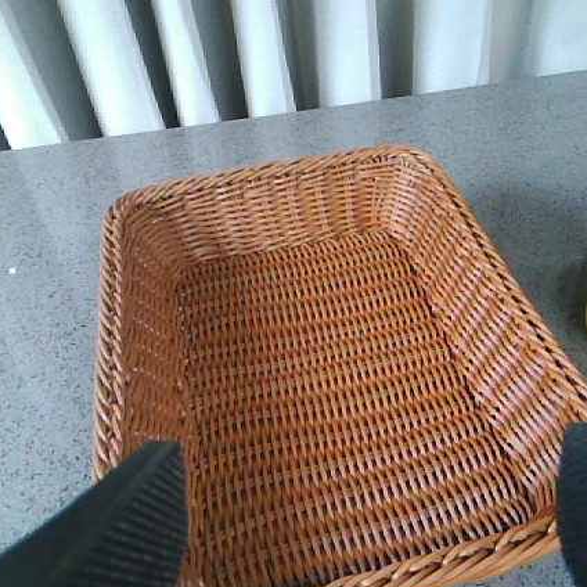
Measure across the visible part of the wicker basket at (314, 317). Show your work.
Real size ≈ 24.1 cm
Edges: (96, 445), (539, 318)
Size in pixels = √((539 − 96)² + (445 − 318)²) = 461 px
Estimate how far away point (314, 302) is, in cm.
47.9
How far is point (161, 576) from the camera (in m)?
0.100
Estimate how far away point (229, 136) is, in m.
0.681
